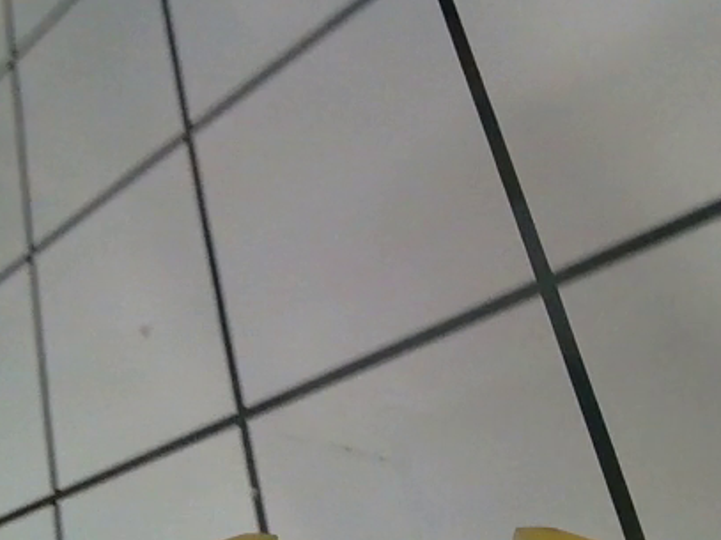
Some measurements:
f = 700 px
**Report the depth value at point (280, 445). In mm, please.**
approximately 196 millimeters

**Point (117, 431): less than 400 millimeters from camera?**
yes

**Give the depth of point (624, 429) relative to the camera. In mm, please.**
approximately 142 millimeters

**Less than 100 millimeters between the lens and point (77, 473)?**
no

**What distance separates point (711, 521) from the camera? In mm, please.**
approximately 129 millimeters

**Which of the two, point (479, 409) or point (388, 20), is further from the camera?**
point (388, 20)

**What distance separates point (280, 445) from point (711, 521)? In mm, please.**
approximately 112 millimeters

